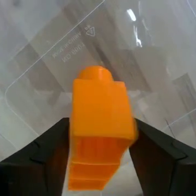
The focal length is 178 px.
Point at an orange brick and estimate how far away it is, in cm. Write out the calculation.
Pixel: (102, 128)
Edge pixels: (70, 127), (137, 130)
Apparent size = √((137 − 70)² + (130 − 127)²) = 67 px
Real size ≈ 3.3 cm
Distance from the camera = focal length × real size / apparent size = 178 × 3.3 / 67 = 8.8 cm
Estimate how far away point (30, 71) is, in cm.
13.9
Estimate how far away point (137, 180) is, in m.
0.180
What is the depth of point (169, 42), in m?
0.127
